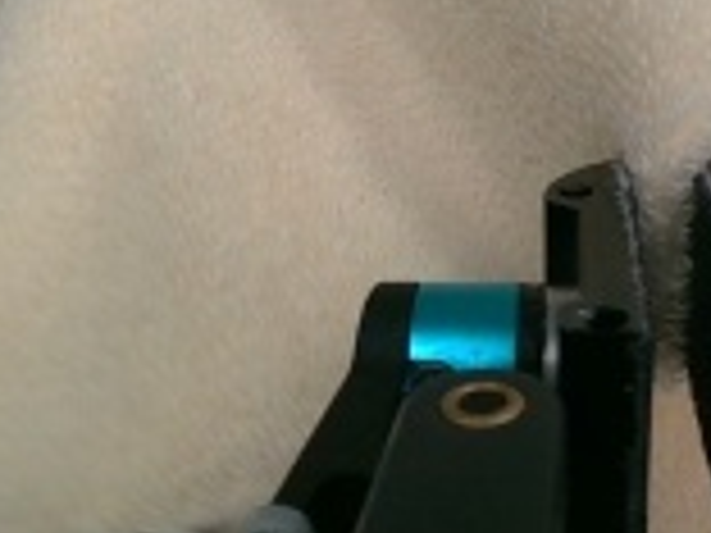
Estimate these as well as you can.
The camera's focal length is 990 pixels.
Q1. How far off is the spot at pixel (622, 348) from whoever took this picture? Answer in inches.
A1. 3.0 in

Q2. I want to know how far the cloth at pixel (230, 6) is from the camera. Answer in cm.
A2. 18.4 cm

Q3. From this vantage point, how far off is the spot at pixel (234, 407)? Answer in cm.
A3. 17.1 cm

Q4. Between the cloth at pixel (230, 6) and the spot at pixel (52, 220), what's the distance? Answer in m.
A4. 0.049 m

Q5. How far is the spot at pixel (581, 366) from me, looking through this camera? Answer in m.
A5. 0.077 m

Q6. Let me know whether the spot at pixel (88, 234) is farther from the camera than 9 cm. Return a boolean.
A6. true

